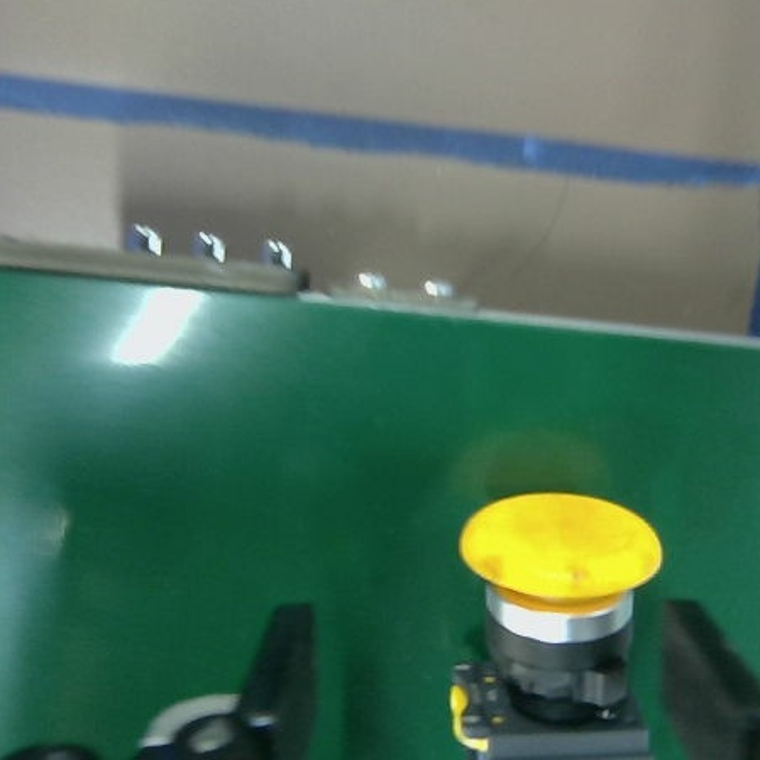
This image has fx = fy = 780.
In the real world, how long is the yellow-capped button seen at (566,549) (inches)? 1.6
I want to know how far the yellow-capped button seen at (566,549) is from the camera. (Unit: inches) 6.3
